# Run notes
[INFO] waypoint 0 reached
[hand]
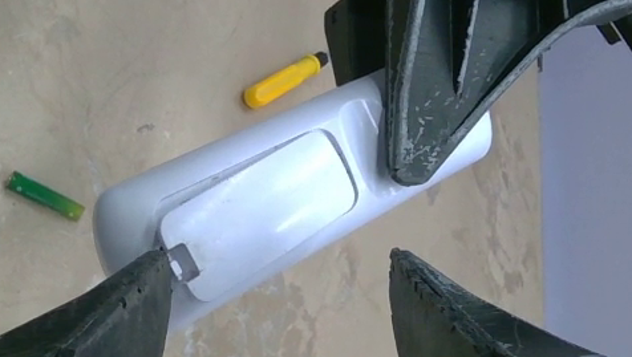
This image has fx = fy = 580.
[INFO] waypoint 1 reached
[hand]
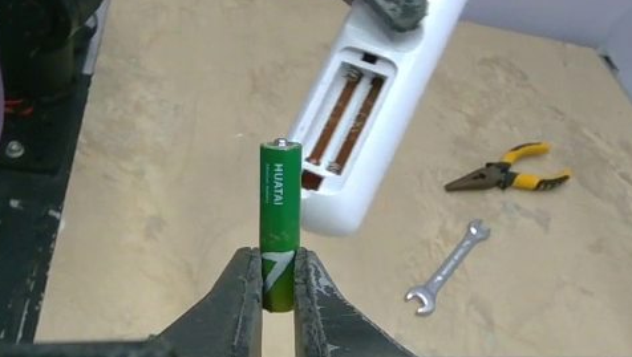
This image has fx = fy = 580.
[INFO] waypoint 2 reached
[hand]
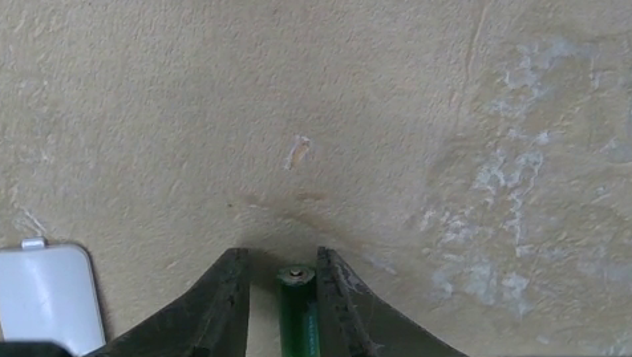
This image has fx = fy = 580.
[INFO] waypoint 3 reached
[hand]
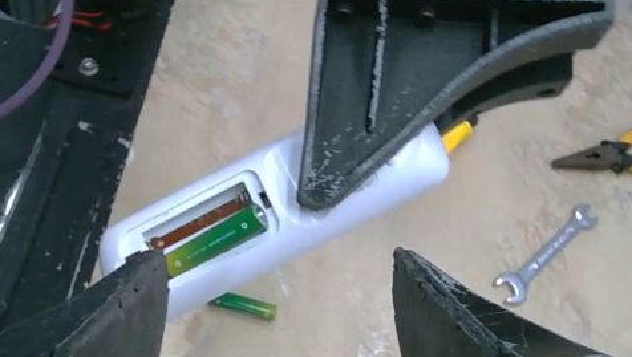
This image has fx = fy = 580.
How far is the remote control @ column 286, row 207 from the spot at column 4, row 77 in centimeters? 29.5
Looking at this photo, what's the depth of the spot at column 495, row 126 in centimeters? 52.4
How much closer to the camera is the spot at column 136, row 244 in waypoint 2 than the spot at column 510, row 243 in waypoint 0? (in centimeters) 54.5
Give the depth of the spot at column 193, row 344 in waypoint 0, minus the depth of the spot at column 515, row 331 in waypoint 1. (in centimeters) -13.2
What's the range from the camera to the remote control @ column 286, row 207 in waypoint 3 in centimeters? 21.5
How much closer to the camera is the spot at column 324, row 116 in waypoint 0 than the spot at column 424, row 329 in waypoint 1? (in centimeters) 28.8
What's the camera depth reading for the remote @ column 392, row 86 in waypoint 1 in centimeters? 23.2
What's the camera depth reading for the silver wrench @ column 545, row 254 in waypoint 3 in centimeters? 46.0
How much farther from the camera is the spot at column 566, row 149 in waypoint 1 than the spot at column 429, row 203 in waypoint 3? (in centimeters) 24.1
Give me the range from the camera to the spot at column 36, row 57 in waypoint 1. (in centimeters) 44.8
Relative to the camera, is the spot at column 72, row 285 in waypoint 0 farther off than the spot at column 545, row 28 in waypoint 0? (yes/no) Yes
